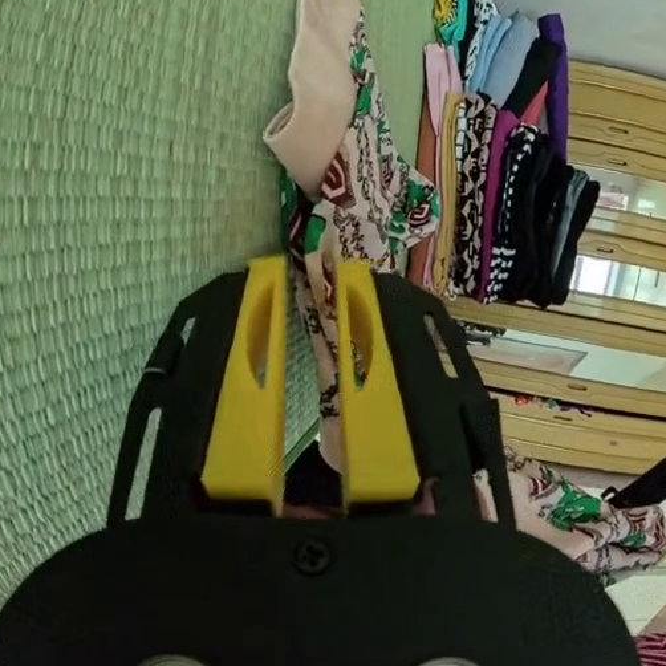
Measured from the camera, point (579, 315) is 1.37 metres away.
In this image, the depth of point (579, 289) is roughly 1.36 metres.
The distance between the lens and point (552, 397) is 1.46 metres.
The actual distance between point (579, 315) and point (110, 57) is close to 1.70 metres.
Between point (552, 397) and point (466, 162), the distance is 1.25 metres.
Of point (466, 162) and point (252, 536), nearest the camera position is point (252, 536).
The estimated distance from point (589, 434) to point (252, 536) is 1.85 metres.
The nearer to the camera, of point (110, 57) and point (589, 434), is point (110, 57).
